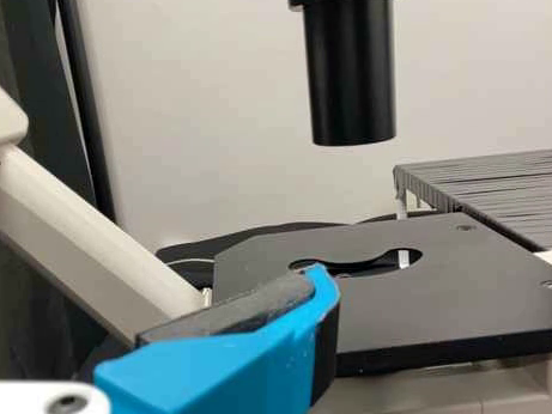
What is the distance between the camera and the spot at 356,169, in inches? approximately 46.1in
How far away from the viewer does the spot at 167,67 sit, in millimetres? approximately 1115mm
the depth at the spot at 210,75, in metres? approximately 1.120m
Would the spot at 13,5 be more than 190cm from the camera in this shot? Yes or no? no
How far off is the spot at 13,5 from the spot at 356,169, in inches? approximately 29.2in
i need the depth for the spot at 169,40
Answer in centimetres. approximately 110.2cm
